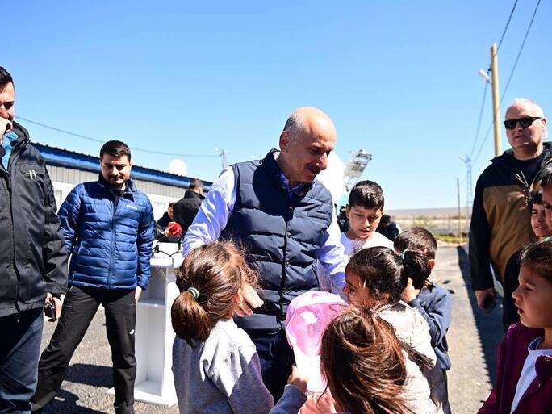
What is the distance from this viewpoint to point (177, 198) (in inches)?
632

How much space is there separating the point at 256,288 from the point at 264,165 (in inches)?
25.1

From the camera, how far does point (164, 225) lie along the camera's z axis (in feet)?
24.5

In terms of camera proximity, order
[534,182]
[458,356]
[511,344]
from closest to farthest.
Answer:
1. [511,344]
2. [534,182]
3. [458,356]

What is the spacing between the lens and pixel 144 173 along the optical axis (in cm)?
1389

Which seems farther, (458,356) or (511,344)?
(458,356)

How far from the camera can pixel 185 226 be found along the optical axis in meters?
5.92

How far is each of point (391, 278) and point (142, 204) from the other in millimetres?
2468

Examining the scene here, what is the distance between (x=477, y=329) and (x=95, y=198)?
614 centimetres

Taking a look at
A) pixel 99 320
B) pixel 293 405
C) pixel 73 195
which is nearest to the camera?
pixel 293 405

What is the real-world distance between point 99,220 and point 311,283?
201 cm

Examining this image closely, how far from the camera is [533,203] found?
107 inches

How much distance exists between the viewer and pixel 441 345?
7.83 feet

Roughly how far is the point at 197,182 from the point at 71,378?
141 inches

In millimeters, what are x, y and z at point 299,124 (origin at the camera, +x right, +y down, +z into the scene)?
(117, -419, 2245)

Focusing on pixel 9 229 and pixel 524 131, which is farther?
pixel 524 131

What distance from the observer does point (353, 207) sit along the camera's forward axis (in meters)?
3.21

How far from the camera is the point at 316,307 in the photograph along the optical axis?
1634mm

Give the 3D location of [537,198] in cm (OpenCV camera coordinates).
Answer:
(158, -5, 265)

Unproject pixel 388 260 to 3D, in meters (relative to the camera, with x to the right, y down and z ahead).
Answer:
(0.49, 0.23, 1.93)

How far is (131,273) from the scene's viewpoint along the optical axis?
3526 millimetres

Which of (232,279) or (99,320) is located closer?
(232,279)

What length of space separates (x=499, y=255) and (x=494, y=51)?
1162 centimetres
